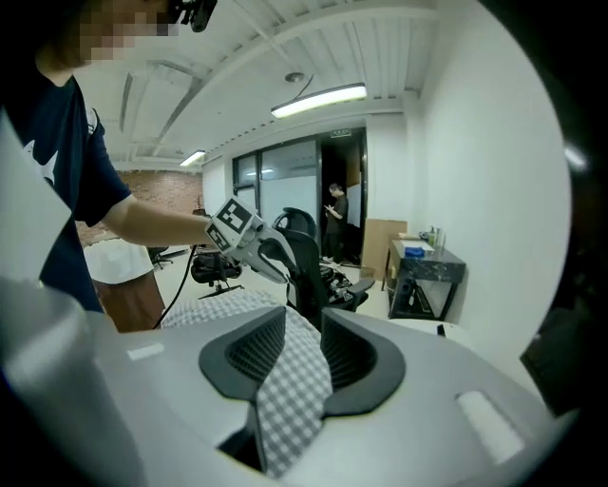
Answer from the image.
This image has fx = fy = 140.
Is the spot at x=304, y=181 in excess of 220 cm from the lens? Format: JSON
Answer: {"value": true}
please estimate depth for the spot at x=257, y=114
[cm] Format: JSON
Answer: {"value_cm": 209}
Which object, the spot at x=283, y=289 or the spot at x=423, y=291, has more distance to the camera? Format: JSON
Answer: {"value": "spot at x=283, y=289"}
